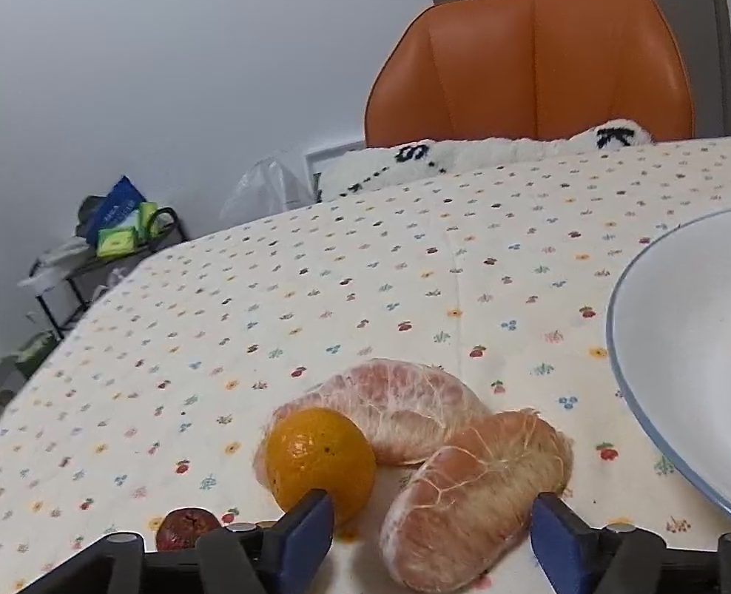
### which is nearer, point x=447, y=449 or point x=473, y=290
point x=447, y=449

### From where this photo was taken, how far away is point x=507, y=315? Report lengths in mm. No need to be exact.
252

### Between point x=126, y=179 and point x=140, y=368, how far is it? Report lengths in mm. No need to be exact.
1677

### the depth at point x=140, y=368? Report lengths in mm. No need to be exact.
322

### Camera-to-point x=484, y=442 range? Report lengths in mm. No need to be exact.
162

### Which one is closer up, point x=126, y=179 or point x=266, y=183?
point x=266, y=183

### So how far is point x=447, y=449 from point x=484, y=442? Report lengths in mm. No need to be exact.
12

